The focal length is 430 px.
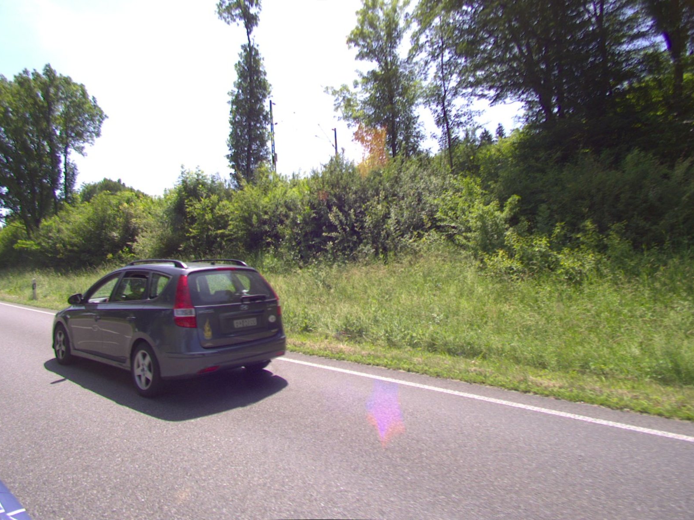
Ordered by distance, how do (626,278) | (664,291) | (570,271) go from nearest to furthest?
1. (664,291)
2. (626,278)
3. (570,271)

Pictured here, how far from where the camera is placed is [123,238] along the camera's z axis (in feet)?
90.7

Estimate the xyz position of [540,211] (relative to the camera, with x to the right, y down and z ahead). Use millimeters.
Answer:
(6495, -1602, 14925)

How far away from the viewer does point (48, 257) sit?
34.2 meters

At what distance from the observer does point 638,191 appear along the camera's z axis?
11.6 m

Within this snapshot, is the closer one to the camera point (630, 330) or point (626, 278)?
point (630, 330)

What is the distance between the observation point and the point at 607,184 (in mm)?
12121

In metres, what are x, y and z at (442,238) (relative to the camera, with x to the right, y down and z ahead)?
(3.41, -0.75, 15.76)

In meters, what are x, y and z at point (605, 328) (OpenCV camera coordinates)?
(4.69, 1.21, 8.12)

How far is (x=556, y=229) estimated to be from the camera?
39.1 feet

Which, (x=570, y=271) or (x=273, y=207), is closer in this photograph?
(x=570, y=271)

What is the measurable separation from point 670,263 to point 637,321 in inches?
114

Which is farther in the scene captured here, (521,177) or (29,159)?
(29,159)

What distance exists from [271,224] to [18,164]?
38.7m

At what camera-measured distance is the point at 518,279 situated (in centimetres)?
1103

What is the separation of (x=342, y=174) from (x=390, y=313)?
859 centimetres

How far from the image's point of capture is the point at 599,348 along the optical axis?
7.82 meters

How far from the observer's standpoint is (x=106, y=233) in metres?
28.4

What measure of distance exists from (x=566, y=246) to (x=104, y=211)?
28975 millimetres

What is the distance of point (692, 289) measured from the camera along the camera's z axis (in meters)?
8.74

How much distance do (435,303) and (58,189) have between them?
49.5 meters

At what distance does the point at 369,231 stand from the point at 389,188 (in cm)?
292

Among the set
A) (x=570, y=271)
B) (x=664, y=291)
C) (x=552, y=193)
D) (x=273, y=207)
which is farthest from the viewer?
(x=273, y=207)
